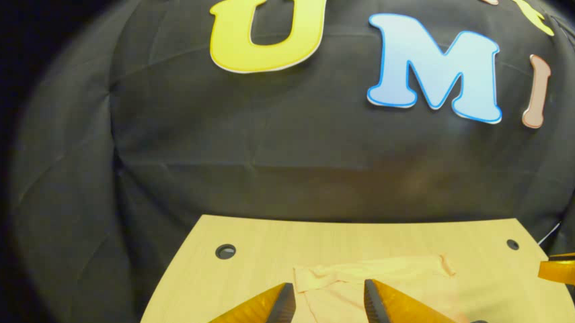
The estimated depth of the spot at (x=486, y=62) from the camera is 9.1 in.
As the crow flies, the spot at (x=354, y=140) to the light wooden table at (x=237, y=283) is 14.7 in.
The image puts the pale peach shirt at (x=340, y=313) at a depth of 10.2 in.
By my estimate, the light wooden table at (x=237, y=283) is 13.2 in from the camera.
The distance of the pale peach shirt at (x=340, y=313) from the spot at (x=200, y=274) is about 11.1 in.
Comparing the spot at (x=467, y=96) with the spot at (x=152, y=191), the object at greater depth is the spot at (x=152, y=191).
The distance from the spot at (x=269, y=123) to the spot at (x=239, y=107) is 2.8 in.
Between the spot at (x=486, y=62) and the spot at (x=152, y=191), the distance is 33.8 in.
